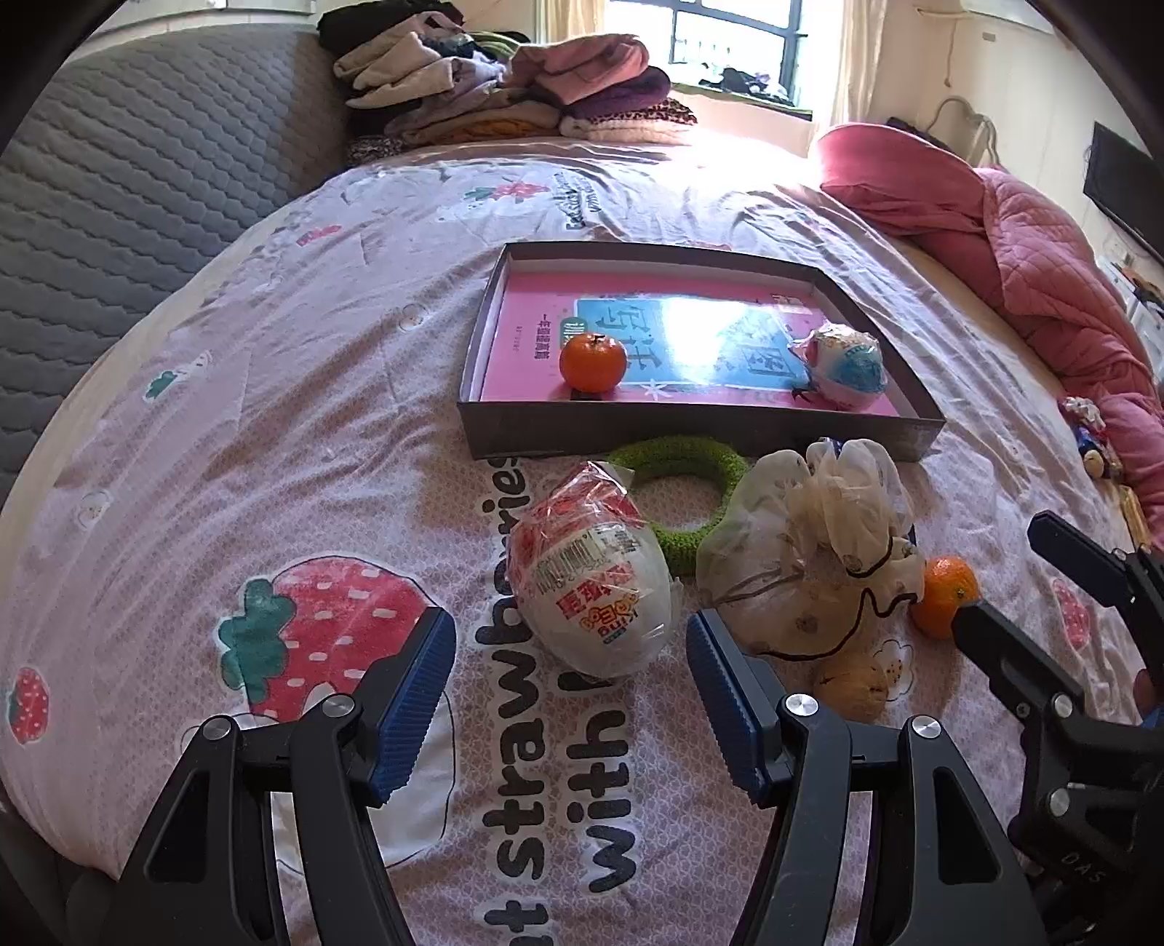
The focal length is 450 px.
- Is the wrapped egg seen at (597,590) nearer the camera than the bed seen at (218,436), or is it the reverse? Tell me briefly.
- The wrapped egg is closer to the camera.
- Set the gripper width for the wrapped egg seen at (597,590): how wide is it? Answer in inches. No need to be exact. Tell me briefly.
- Maybe 2 inches.
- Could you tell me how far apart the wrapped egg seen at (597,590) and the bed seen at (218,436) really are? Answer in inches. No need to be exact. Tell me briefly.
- About 11 inches.
